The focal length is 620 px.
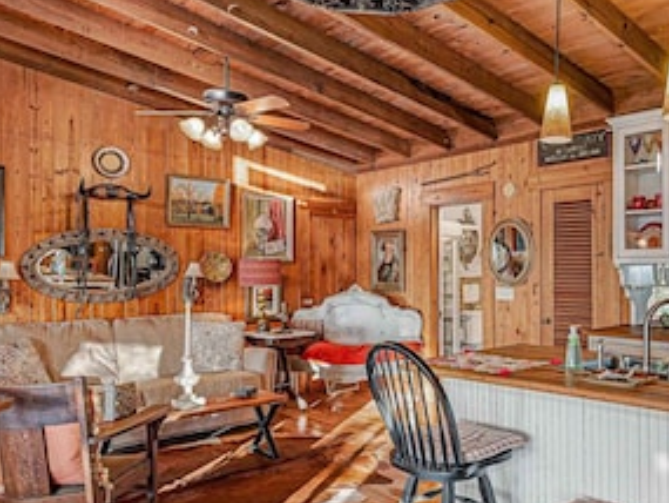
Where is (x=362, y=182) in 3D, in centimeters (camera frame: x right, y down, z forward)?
(41, -85, 771)

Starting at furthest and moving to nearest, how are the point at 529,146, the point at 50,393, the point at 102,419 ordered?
the point at 529,146
the point at 102,419
the point at 50,393

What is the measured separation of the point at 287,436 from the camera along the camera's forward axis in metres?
5.07

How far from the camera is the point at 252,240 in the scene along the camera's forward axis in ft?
22.9

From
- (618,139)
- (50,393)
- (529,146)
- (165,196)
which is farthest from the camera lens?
(165,196)

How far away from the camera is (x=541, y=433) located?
241 cm

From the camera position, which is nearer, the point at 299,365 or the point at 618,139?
the point at 618,139

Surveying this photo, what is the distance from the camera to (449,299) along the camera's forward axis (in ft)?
21.8

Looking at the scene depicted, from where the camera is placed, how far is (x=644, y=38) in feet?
12.4

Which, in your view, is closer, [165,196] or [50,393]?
[50,393]

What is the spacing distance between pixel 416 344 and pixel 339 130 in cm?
242

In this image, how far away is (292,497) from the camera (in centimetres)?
367

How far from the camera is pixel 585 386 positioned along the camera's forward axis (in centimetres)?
217

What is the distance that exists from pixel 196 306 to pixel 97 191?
1.45 meters

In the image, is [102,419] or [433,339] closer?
[102,419]

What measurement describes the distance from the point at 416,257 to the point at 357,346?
4.06ft

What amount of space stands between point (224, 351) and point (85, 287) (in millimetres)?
1387

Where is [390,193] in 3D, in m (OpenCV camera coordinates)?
(0.71, -0.67, 7.22)

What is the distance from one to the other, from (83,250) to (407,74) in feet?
10.7

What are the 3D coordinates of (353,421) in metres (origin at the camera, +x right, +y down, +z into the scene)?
(0.21, 1.47, 5.37)

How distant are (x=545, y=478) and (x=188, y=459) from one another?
287 centimetres

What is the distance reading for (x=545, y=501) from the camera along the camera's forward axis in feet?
7.77

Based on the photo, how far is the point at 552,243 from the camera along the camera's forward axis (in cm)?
519
